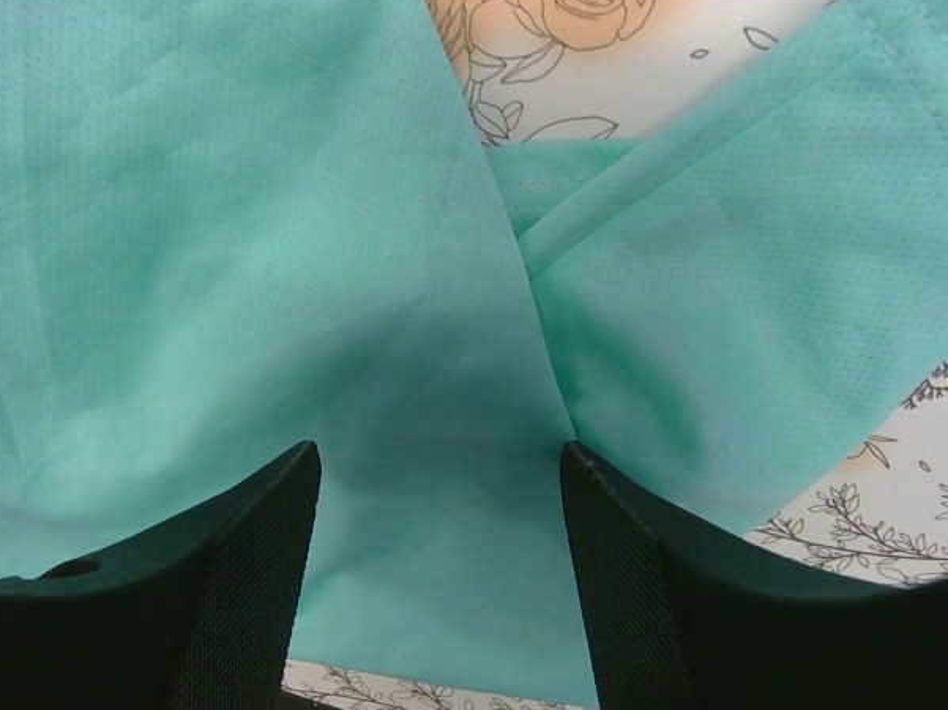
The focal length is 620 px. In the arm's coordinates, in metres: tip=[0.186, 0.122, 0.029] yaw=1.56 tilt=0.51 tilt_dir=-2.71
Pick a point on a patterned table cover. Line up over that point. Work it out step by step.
Patterned table cover: at (598, 65)
Where the gripper would land: (446, 437)
Offset right in the image ≈ 0.029 m
Offset up in the image ≈ 0.085 m
Image right, in the arm's axes = (cos(yaw), sin(yaw)) = (cos(1.56), sin(1.56)) = (0.011, 1.000)
Image up, in the arm's axes = (-sin(yaw), cos(yaw)) = (-1.000, 0.011)
Move = offset right * image right + offset up * image up = 0.029 * (0.011, 1.000) + 0.085 * (-1.000, 0.011) = (-0.085, 0.030) m
Target = tip + move = (0.186, 0.122) + (-0.085, 0.030) = (0.101, 0.152) m
Distance to move = sqrt((-0.085)^2 + 0.030^2) = 0.090 m
Already lined up (within 0.02 m)? 0.090 >= 0.02, so no
